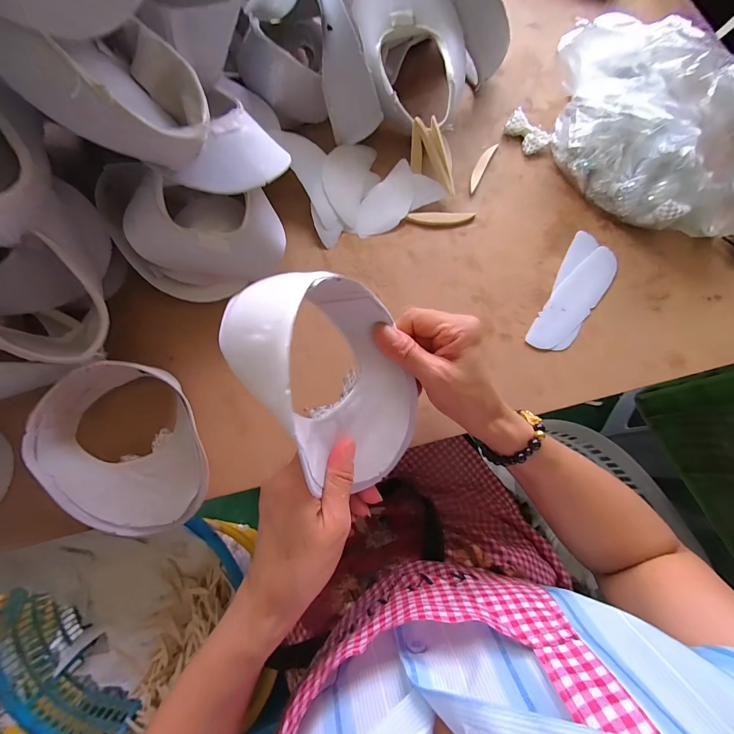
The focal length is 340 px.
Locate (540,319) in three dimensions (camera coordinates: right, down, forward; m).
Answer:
(0.183, -0.050, 0.358)

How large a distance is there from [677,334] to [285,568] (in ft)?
1.42

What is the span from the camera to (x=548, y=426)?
2.899 feet

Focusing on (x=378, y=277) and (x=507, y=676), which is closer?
(x=507, y=676)

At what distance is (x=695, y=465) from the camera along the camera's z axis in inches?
23.41

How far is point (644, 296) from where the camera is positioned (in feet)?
1.20

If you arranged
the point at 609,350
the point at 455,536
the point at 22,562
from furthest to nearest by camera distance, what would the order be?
1. the point at 22,562
2. the point at 455,536
3. the point at 609,350

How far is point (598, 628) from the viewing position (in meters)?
0.21

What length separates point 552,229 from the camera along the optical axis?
0.39 m

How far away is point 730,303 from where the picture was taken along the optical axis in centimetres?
36.2

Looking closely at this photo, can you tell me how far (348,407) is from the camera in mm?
242

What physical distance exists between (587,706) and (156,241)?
42.5 cm

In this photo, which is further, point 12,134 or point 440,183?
point 440,183

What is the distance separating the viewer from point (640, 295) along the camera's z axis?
367 mm

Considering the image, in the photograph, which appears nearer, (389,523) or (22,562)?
(389,523)

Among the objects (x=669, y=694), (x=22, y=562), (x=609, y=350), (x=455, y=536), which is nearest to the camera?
(x=669, y=694)

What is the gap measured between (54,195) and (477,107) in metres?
0.47

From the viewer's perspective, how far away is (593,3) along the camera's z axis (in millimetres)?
495

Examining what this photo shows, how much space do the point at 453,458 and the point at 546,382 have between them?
0.578 ft

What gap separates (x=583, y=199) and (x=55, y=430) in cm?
57.9

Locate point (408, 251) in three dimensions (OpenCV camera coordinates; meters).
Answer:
(0.046, -0.127, 0.375)

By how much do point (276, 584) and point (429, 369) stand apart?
0.16m

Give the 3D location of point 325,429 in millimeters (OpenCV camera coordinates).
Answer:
(-28, 42, 228)
